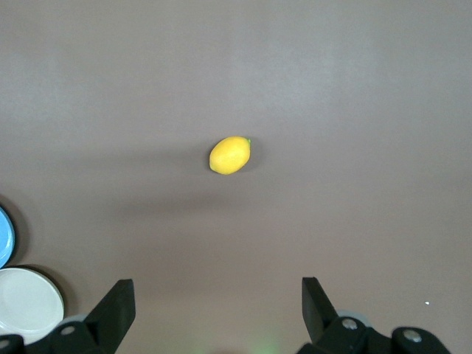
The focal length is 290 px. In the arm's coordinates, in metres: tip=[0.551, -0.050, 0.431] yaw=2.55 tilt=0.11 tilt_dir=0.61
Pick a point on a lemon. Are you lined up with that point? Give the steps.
Lemon: at (230, 155)
Spot straight below the gripper: (237, 165)
Error right in the picture ≈ -0.014 m
Error up in the picture ≈ 0.022 m
Picture right, in the arm's axes = (cos(yaw), sin(yaw)) = (cos(2.55), sin(2.55)) = (-0.830, 0.558)
Picture up, in the arm's axes = (-sin(yaw), cos(yaw)) = (-0.558, -0.830)
Move = error right × picture right + error up × picture up = -0.014 × (-0.830, 0.558) + 0.022 × (-0.558, -0.830) = (-0.001, -0.026) m
Target = tip + move = (0.551, -0.050) + (-0.001, -0.026) = (0.550, -0.076) m
Distance to move = √((-0.001)² + (-0.026)²) = 0.026 m
Lined up (within 0.02 m)? 0.026 ≥ 0.02, so no
